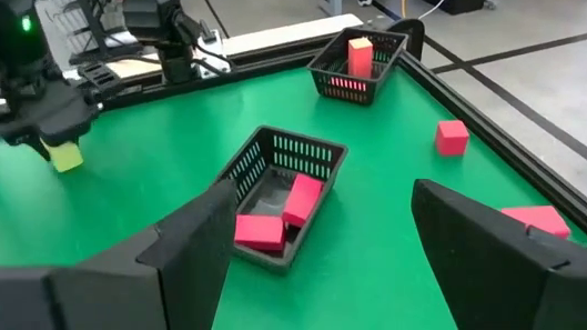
Suppose the red bar block at x=304, y=196 and the yellow block at x=62, y=162 trade spots. Would the red bar block at x=304, y=196 then be the one farther right in the image? Answer in JSON. Answer: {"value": "no"}
If you cut the photo vertically between the yellow block at x=62, y=162 and the red bar block at x=304, y=196, would the red bar block at x=304, y=196 be on the right-hand piece? Answer in JSON. Answer: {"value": "yes"}
